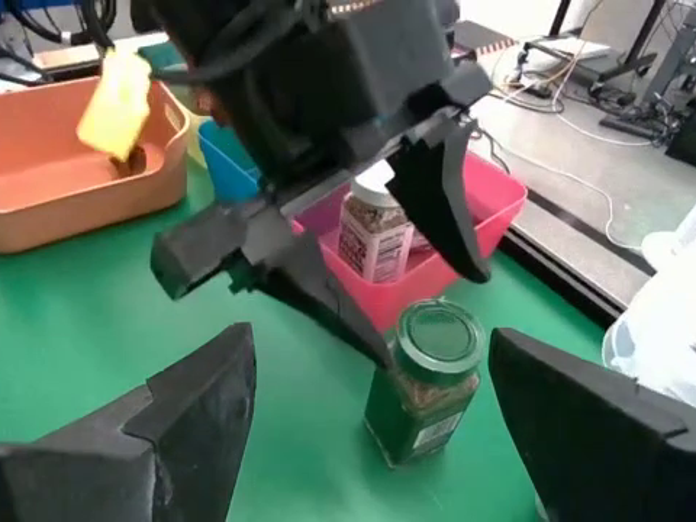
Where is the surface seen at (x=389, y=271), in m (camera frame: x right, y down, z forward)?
(0.032, 0.008, 0.366)

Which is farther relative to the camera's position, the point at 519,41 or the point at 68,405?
the point at 519,41

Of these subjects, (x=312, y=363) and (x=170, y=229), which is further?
(x=312, y=363)

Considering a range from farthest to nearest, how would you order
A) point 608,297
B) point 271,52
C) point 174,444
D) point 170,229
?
point 608,297, point 271,52, point 170,229, point 174,444

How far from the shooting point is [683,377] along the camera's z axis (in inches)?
6.23

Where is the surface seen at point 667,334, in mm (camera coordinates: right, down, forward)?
(115, 26, 171)

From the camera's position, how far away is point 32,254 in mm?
390

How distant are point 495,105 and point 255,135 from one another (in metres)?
2.579

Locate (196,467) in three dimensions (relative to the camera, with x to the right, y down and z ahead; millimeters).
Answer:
(-23, 31, 69)

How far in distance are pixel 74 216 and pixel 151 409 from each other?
0.383 m

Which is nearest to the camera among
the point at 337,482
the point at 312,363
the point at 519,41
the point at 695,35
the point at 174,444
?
the point at 174,444

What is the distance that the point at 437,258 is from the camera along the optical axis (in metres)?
0.335

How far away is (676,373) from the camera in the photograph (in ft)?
0.525

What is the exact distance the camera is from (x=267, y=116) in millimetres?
193

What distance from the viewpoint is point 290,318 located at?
1.203ft

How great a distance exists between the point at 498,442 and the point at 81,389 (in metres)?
0.279

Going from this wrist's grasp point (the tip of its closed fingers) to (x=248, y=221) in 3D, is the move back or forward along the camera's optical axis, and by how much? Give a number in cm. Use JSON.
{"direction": "forward", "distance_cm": 6.6}

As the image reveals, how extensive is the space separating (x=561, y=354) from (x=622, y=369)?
0.358 ft

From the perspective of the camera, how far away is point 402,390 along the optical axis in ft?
0.794

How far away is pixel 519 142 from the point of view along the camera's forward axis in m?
2.256

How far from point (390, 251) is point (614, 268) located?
5.267 ft

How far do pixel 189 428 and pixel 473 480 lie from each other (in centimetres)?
26.9

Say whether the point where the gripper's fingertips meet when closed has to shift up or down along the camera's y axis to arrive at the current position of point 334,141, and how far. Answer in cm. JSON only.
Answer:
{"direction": "up", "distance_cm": 6.6}

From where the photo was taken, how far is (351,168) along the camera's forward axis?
0.206m

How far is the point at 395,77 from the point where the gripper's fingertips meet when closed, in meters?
0.090

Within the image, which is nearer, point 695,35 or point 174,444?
point 174,444

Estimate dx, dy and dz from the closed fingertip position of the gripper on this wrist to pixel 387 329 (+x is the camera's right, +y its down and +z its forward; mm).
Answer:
(23, 34, 253)
